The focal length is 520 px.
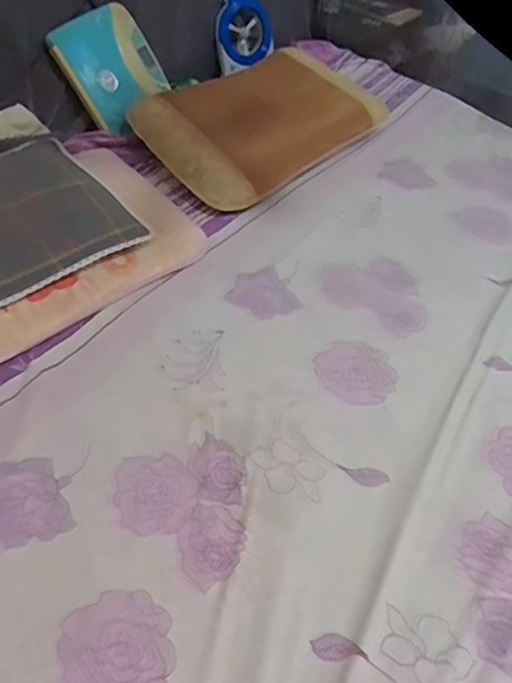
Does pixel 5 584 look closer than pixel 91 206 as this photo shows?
Yes

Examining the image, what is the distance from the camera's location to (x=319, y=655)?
0.655 metres

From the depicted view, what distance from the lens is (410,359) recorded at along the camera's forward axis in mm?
967

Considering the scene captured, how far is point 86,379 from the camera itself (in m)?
0.911

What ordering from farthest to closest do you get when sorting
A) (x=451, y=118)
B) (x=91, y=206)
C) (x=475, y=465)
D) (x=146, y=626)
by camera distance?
(x=451, y=118), (x=91, y=206), (x=475, y=465), (x=146, y=626)

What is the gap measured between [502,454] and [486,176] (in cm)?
84.1

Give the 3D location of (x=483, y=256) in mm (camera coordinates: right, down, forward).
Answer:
(508, -189, 1158)

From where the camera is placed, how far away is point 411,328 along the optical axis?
1.011 meters

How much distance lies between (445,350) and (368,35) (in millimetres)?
1434

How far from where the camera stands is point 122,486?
0.797 meters

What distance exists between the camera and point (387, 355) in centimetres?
97.7

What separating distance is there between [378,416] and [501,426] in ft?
0.673

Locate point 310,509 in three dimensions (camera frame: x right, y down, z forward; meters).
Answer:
(0.083, 0.256, 0.792)

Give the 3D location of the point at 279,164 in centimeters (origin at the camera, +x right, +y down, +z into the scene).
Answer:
(5.8, -42.8, 125.2)

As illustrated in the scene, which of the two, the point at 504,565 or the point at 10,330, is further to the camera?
the point at 10,330

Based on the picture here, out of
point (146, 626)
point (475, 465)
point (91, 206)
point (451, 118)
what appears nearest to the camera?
point (146, 626)

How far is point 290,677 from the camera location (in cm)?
63.9

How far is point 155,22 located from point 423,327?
43.49 inches

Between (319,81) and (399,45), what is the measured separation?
0.785m

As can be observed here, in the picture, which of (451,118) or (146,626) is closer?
(146,626)

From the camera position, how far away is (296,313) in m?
1.037

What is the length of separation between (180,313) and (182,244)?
18.1 centimetres

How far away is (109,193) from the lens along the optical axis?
1.069 metres
